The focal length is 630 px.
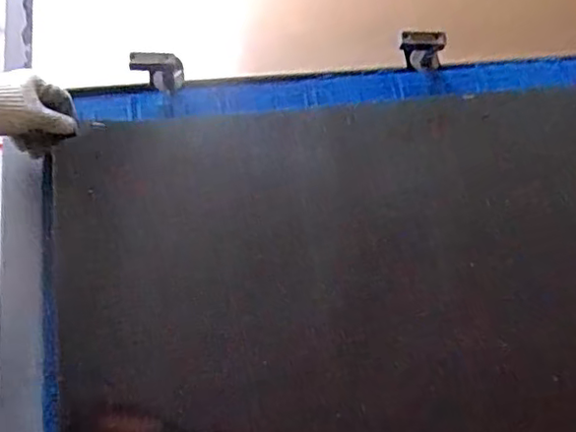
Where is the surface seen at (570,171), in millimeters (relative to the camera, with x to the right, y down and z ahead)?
(321, -52, 756)

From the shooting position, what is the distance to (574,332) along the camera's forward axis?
0.794 m

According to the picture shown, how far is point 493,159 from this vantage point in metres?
0.750

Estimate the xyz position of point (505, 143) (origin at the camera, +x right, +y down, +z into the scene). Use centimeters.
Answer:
(24.5, -8.4, 74.2)

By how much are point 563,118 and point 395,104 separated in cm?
19.1

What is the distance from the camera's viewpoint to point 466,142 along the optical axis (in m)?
0.741

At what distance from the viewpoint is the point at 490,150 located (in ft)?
2.442

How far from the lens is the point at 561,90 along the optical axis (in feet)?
2.463

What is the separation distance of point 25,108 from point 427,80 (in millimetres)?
442

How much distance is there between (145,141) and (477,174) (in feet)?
1.275

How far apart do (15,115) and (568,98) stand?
606 mm

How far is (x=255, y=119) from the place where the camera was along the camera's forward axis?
714 mm

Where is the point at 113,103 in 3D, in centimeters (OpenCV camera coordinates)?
(-19.7, -12.7, 68.4)

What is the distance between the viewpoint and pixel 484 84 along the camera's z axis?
73.5 cm

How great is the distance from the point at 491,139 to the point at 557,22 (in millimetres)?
251

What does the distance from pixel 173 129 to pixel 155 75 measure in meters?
0.066

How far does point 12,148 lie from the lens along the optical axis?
0.637 meters

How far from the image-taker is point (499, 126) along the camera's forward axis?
73.5cm
